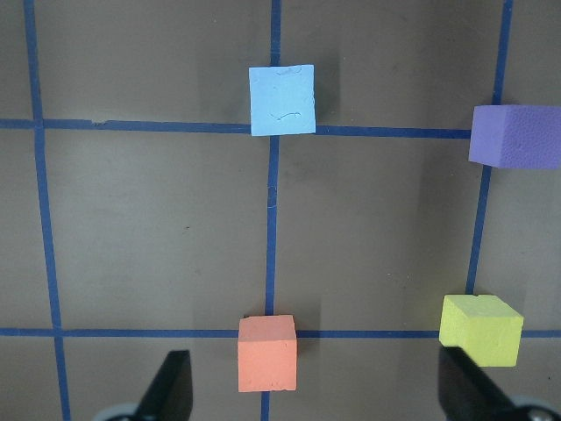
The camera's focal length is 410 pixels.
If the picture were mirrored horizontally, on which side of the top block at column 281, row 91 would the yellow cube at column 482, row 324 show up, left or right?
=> Left
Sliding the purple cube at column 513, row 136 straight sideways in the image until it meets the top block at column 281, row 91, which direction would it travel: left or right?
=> Left
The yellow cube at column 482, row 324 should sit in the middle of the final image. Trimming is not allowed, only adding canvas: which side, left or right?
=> Right
